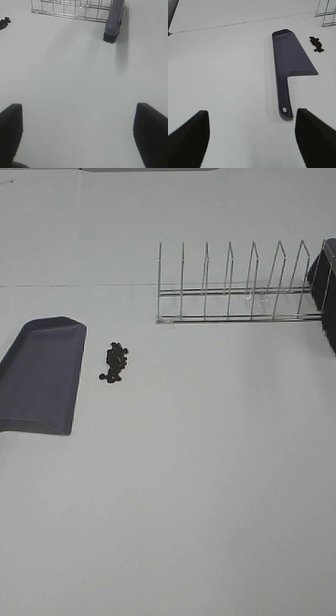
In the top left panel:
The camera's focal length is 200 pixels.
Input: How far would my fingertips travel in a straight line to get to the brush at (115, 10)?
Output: Estimated at 44.4 cm.
